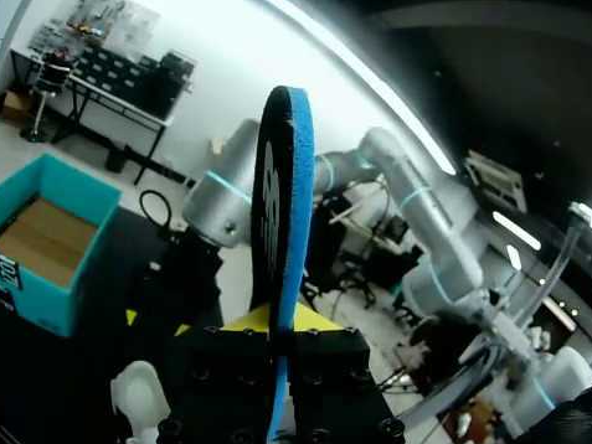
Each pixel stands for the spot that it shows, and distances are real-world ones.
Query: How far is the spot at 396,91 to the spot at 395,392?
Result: Around 3.40 m.
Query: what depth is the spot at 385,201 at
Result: Around 4.30 m.
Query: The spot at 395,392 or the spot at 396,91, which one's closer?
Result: The spot at 395,392.
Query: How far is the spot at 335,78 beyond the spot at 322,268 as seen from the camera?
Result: Around 0.87 m.
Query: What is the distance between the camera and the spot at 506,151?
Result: Around 3.05 m.
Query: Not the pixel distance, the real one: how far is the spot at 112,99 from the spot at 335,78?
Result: Around 2.68 m.
